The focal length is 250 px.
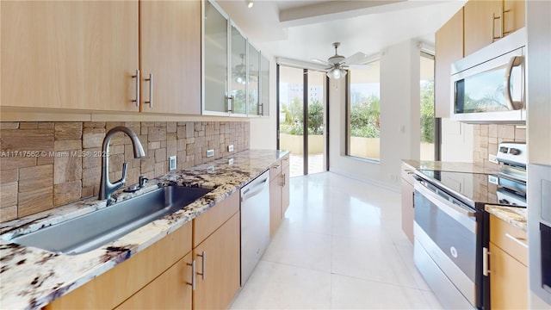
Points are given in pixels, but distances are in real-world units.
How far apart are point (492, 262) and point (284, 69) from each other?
5.16 meters

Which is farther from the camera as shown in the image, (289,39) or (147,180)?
(289,39)

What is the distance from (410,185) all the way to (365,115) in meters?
3.54

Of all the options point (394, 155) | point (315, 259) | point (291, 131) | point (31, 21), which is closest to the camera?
point (31, 21)

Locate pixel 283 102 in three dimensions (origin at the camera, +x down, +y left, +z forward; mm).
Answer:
(-1212, -187, 5656)

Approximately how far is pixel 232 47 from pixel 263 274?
2033 millimetres

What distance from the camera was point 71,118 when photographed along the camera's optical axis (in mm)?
1201

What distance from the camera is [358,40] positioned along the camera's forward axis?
14.2 feet

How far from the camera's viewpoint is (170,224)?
99cm

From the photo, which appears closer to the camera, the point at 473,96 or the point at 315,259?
the point at 473,96

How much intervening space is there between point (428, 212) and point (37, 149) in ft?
7.65

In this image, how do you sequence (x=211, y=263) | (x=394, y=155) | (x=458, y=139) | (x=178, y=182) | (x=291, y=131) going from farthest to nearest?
(x=291, y=131) > (x=394, y=155) > (x=458, y=139) > (x=178, y=182) > (x=211, y=263)

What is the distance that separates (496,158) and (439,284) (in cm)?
120

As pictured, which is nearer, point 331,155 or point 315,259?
point 315,259

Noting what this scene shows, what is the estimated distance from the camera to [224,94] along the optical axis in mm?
2146

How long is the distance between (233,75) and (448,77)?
1.94m

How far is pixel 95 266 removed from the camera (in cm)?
69

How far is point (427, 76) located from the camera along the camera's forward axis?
15.0 feet

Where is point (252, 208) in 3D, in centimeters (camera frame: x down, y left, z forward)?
(42, 18, 193)

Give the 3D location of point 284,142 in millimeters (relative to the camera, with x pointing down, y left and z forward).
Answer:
(-293, -212, 5805)

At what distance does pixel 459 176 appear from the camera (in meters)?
1.87

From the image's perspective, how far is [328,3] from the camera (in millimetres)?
2932

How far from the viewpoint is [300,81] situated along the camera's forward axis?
592 centimetres
